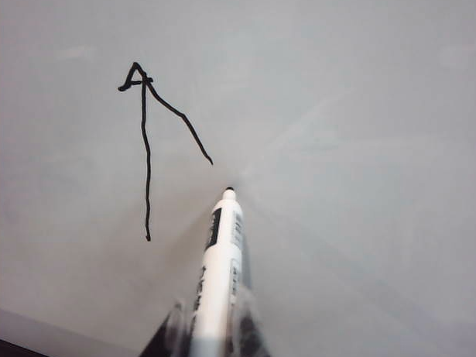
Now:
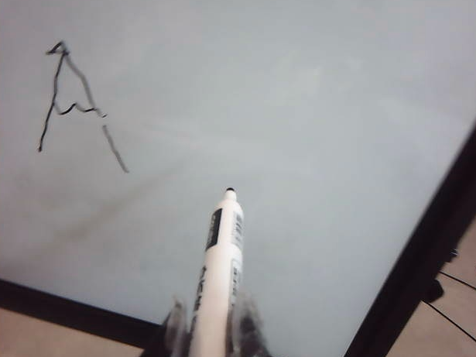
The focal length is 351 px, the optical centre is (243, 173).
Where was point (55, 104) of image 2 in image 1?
[151, 170]
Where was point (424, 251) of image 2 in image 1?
out of view
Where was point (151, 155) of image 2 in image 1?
[327, 227]
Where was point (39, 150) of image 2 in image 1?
[148, 239]
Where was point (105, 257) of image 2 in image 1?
out of view
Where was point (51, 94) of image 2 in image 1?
[144, 153]
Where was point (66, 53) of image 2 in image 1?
[147, 81]
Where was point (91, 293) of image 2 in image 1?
out of view
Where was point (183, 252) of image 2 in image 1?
out of view
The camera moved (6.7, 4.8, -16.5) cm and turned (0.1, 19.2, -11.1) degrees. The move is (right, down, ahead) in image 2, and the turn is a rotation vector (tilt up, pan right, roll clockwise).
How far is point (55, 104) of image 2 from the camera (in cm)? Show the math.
Match in image 1: (151, 170)
Lens distortion: small
With the camera's turn undone = (151, 170) rotated by (-0.1, -19.2, 11.1) degrees = (11, 137)
Parallax in x = 11 - 55 = -44 px
Pixels from centre = 11 - 243 = -232 px
Depth = (focal length · move right - pixels from centre · move ahead) / parallax = (351 · 6.7 - (-232) · (-16.5)) / (-44) = (2351.7 - 3828) / (-44) = -1476.3 / (-44) = 33.6 cm
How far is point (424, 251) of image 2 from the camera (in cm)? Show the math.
Match in image 1: out of view, so can't triangulate
Estimated depth ≈ 33.9 cm
